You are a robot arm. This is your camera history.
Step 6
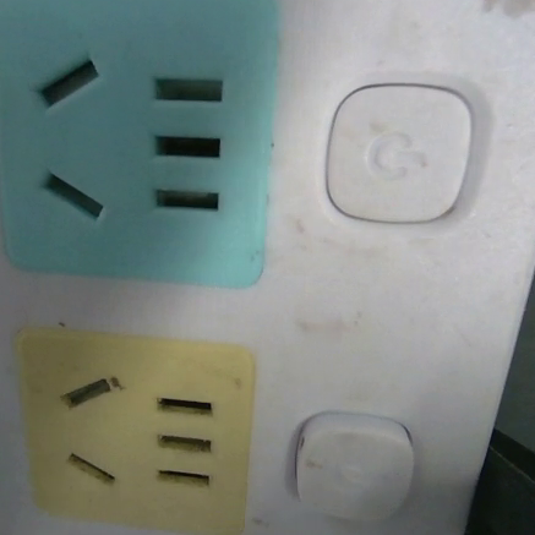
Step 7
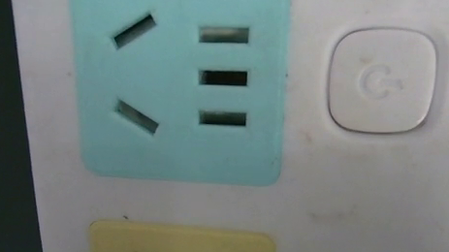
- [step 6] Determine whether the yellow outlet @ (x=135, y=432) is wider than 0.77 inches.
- Yes.
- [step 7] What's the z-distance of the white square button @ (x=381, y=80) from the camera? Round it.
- Roughly 2 inches.
